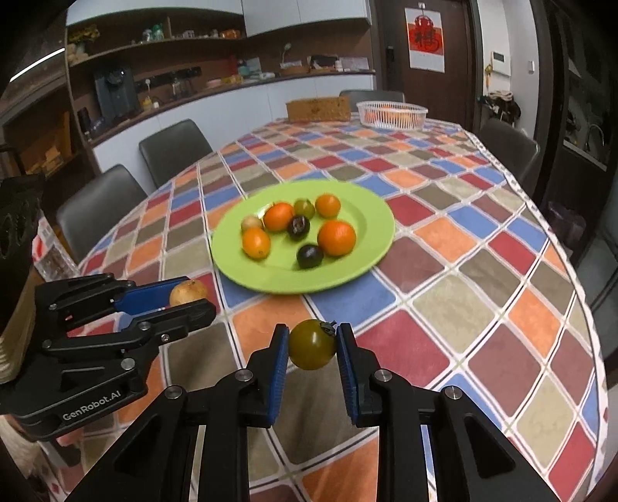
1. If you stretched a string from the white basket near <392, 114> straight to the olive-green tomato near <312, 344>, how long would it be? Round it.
81 centimetres
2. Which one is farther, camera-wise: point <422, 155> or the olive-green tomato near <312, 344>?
point <422, 155>
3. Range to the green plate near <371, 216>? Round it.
28 centimetres
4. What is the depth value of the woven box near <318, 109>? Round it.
80 centimetres
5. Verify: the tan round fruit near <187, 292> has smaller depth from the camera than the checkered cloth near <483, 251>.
yep
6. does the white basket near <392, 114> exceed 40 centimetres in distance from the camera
yep
